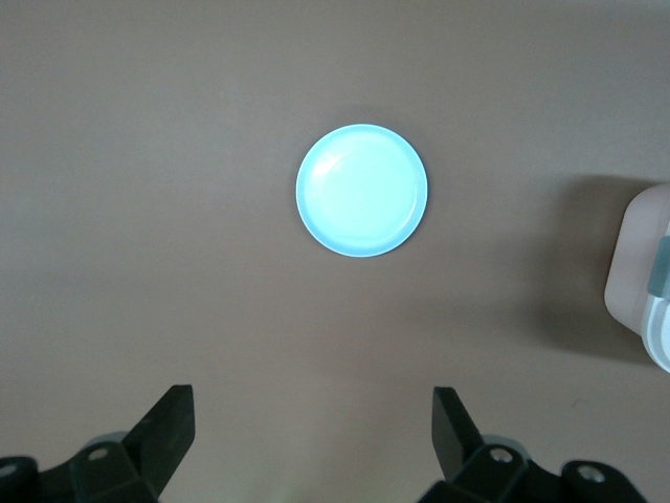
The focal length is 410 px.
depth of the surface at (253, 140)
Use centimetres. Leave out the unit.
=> 59.5
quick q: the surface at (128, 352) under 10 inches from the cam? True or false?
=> False
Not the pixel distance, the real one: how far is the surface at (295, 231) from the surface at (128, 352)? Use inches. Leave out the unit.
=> 13.8
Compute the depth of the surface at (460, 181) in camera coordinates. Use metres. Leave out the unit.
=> 0.575
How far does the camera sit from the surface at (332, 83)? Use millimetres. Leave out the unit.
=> 571
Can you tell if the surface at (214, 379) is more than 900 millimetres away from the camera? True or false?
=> False
